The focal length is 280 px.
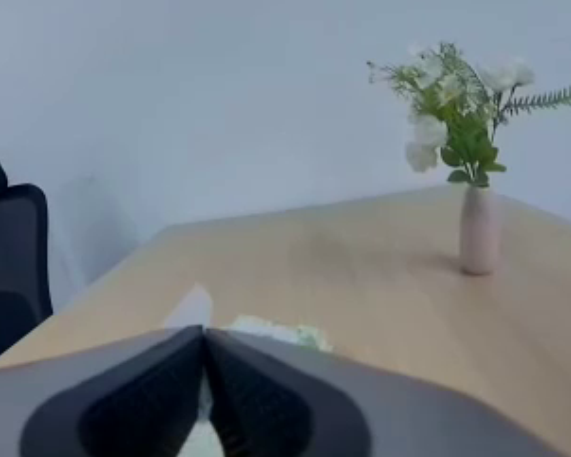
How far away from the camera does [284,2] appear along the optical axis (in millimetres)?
712

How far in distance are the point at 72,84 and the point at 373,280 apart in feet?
3.724

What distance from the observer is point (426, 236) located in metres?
0.553

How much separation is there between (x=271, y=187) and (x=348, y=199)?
0.242m

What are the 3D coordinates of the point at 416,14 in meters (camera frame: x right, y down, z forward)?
(0.433, -0.622, 0.722)

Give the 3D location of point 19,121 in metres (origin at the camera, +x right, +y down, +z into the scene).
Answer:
(-1.100, -0.435, 0.812)

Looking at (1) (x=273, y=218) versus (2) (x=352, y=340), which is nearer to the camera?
(2) (x=352, y=340)

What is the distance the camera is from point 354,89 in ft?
2.609

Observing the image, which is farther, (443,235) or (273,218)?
(273,218)

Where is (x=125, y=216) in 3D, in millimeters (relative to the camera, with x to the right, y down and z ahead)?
(-581, -36, 936)

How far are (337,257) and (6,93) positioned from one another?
1.442 meters

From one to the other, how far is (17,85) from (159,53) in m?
0.708

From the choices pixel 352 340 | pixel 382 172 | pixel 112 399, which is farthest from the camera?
pixel 382 172

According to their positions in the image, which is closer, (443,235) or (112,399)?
(112,399)

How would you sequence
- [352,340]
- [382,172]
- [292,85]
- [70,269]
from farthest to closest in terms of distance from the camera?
[70,269]
[382,172]
[292,85]
[352,340]

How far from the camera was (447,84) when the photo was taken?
0.259 m

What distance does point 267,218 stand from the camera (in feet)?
2.787

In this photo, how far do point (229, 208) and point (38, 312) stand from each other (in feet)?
2.126

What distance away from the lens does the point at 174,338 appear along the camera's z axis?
10.3 centimetres

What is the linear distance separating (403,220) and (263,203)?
424mm

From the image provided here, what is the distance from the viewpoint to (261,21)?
0.730 metres

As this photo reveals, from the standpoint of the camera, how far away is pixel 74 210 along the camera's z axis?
93.5cm

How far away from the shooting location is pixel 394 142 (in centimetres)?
84.1
